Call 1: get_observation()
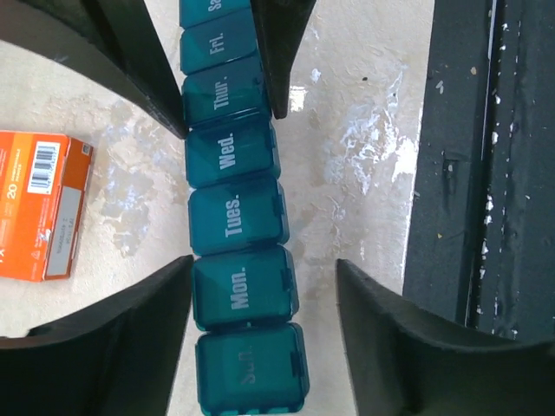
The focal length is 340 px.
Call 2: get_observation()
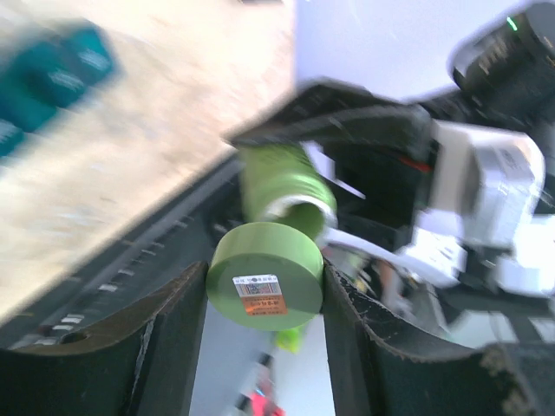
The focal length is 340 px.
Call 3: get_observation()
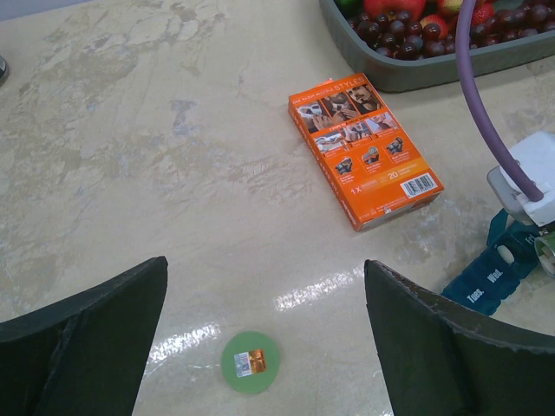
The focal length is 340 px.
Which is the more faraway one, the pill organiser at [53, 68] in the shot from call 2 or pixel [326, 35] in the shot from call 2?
pixel [326, 35] in the shot from call 2
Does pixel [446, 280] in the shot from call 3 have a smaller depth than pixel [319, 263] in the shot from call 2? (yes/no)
No.
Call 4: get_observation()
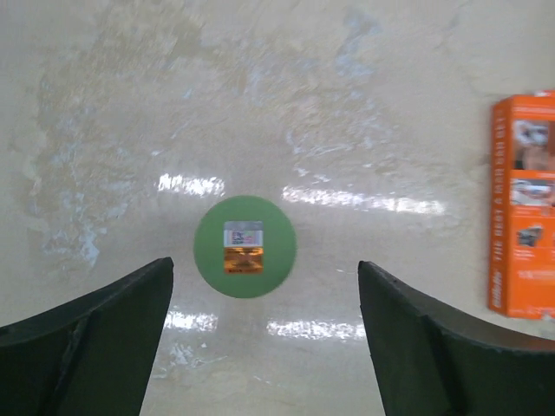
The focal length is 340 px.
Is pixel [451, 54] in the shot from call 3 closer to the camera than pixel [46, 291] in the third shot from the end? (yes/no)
No.
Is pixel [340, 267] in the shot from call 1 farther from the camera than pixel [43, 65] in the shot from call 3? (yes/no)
No.
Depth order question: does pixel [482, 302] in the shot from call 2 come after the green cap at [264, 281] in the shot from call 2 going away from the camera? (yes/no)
Yes.
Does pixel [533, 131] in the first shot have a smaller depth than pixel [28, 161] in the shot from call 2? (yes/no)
Yes.
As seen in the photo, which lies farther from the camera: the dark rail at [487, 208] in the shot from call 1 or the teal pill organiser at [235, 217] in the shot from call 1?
dark rail
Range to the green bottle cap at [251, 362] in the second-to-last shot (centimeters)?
28.4
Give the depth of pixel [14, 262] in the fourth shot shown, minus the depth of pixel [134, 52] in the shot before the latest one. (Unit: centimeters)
-20.5
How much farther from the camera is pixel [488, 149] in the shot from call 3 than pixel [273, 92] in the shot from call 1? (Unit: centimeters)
25.7
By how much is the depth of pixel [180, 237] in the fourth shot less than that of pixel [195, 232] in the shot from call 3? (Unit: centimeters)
8.8
